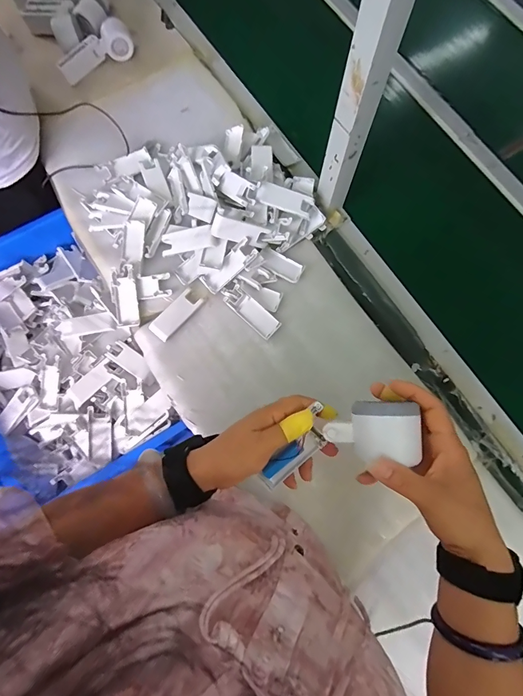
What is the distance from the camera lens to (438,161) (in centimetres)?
76.8

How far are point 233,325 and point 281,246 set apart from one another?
0.549 feet

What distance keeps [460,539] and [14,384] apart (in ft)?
2.538

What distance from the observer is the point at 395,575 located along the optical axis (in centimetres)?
53.5

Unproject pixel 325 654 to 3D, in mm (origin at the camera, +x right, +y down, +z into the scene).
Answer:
(43, 204, 242)

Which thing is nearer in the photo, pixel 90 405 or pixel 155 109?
pixel 90 405

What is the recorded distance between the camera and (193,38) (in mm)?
802

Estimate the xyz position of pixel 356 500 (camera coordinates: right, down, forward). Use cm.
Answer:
(15.0, 24.0, 57.2)

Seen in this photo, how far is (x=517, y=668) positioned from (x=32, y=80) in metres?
1.132

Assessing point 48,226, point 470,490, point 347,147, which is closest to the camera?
point 470,490

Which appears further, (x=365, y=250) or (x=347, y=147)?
(x=365, y=250)

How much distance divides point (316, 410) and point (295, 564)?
13.7 centimetres

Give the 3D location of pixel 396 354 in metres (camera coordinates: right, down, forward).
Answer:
(0.232, 0.010, 0.623)

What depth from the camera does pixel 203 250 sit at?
0.621 metres

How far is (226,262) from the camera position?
0.633 m

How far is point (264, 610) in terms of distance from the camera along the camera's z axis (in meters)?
0.253

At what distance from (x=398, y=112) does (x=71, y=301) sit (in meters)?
0.756

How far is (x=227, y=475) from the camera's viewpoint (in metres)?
0.337

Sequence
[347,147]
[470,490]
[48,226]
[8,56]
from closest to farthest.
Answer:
[470,490], [347,147], [8,56], [48,226]

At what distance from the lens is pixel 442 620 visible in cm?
31.2

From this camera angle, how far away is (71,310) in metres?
0.733

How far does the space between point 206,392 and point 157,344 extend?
0.384 feet

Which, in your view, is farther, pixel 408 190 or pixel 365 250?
pixel 408 190
